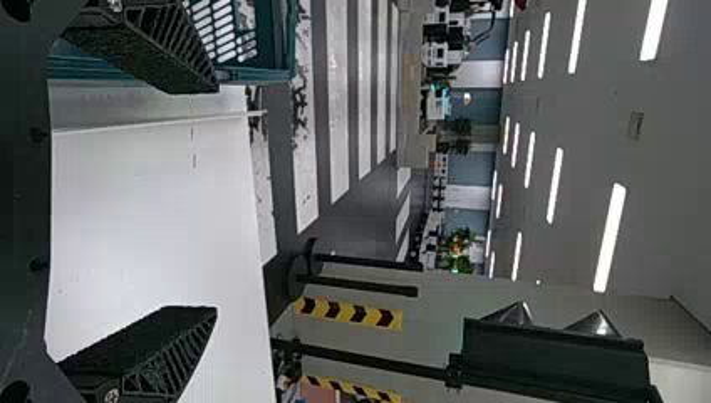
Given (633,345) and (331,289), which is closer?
(633,345)

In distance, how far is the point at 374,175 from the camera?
494.7cm

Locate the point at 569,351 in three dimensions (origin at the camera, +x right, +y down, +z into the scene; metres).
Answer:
(0.893, 0.636, 1.507)

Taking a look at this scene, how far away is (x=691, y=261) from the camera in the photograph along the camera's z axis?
247.0 cm

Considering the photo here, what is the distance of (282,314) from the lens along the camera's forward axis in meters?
2.52

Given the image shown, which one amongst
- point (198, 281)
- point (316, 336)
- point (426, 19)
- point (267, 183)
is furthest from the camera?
point (426, 19)

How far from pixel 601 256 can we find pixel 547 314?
186.9cm

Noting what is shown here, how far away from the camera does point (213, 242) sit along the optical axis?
1.765 ft

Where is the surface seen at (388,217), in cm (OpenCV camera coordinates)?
(55.6, 30.2, 624.1)

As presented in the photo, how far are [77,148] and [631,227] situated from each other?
13.406ft

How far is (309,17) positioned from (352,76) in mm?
1137

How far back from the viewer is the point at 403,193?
7828mm

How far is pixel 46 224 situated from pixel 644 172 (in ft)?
13.19

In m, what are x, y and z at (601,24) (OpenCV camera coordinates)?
(3.019, -2.160, 4.429)

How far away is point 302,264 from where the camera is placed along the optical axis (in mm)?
2665

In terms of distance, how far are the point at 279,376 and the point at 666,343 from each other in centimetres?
241.0

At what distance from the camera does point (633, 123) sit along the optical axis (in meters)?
3.39

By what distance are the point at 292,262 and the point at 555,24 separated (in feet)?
22.34

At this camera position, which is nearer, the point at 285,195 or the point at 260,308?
the point at 260,308

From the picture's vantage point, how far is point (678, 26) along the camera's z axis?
284.1cm

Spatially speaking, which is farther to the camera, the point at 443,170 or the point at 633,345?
the point at 443,170

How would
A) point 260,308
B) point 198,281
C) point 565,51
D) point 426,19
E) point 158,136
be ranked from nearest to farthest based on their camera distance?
point 158,136
point 198,281
point 260,308
point 565,51
point 426,19

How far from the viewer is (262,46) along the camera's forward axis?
39.7 centimetres
